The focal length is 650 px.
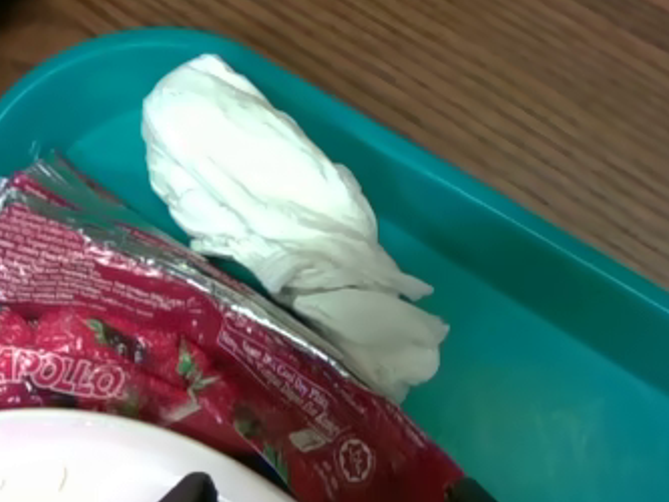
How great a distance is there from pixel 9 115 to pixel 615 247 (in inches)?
6.12

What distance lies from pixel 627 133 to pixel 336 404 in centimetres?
10.5

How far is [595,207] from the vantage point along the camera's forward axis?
16.6 cm

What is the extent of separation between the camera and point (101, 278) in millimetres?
146

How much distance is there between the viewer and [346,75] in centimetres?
17.9

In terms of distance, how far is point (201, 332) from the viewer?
0.14 metres

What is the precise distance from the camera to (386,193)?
160 mm

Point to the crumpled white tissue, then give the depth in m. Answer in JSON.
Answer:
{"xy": [272, 195], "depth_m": 0.141}

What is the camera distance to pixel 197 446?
130 millimetres

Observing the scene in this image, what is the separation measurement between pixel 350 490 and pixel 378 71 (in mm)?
109

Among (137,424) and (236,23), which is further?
(236,23)

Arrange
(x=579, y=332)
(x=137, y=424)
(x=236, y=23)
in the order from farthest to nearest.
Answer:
(x=236, y=23), (x=579, y=332), (x=137, y=424)

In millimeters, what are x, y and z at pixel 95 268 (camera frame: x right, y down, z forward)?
(-54, 4, 146)

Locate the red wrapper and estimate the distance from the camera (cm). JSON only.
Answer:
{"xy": [133, 366], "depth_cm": 14.4}

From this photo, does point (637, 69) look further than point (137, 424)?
Yes

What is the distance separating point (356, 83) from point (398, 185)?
0.125 ft

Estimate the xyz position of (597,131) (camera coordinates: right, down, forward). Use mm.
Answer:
(68, -31, 171)

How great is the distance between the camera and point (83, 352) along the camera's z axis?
144 mm

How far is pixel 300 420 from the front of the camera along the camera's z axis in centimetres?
13.4
